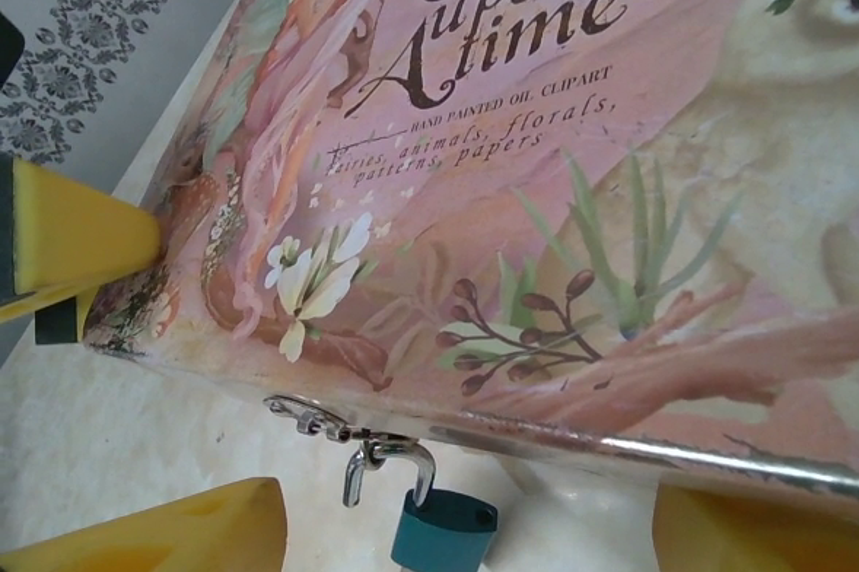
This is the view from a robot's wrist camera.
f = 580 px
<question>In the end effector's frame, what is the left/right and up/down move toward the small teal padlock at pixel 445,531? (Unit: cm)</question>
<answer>left by 0.6 cm and down by 4.4 cm</answer>
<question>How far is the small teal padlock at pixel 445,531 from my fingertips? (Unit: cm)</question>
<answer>5.6 cm</answer>
